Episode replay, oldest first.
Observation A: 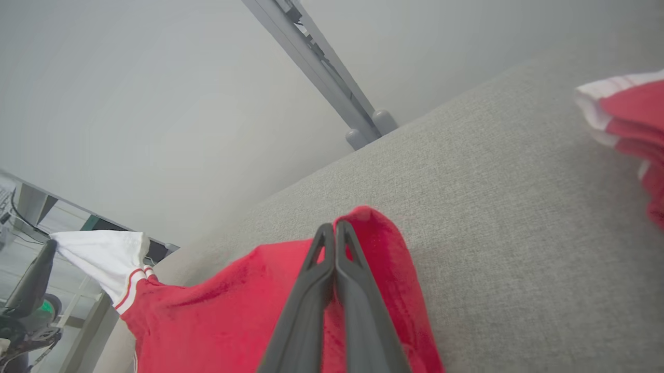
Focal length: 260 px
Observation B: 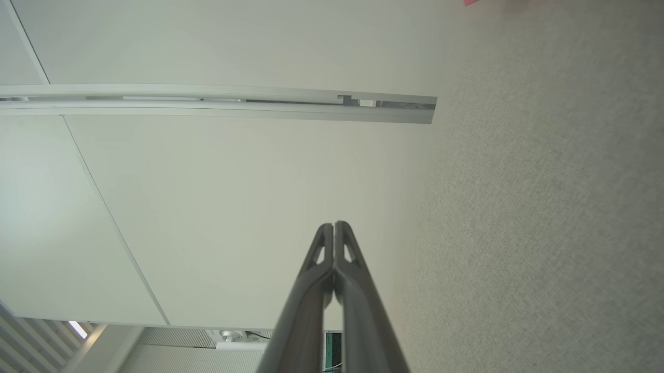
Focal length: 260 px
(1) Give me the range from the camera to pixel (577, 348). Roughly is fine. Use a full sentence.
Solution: From the viewpoint of this photo, pixel (577, 348) is 136 mm away.
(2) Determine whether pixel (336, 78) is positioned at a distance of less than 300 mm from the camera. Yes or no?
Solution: No
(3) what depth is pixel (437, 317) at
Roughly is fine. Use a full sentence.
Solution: As far as I can tell, pixel (437, 317) is 310 mm from the camera.
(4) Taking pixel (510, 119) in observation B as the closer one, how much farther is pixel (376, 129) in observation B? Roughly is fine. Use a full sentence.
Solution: The depth of pixel (376, 129) in observation B minus the depth of pixel (510, 119) in observation B comes out to 499 mm.
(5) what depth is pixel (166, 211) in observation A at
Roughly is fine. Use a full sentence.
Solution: Looking through the camera, pixel (166, 211) in observation A is about 933 mm away.
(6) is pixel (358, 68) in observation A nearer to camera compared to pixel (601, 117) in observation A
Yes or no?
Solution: No
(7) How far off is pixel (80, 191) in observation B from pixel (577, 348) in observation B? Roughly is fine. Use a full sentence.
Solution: Pixel (80, 191) in observation B lies at a distance from pixel (577, 348) in observation B of about 1151 mm.
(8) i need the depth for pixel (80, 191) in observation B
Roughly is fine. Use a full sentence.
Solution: The camera sees pixel (80, 191) in observation B at a depth of 794 mm.
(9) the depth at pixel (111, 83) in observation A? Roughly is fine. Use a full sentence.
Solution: The distance between the lens and pixel (111, 83) in observation A is 560 mm.
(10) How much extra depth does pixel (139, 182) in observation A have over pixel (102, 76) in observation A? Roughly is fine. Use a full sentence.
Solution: Along the optical axis, pixel (139, 182) in observation A lies beyond pixel (102, 76) in observation A by 270 mm.
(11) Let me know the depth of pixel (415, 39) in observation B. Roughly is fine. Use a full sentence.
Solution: Measured from the camera, pixel (415, 39) in observation B is 583 mm away.
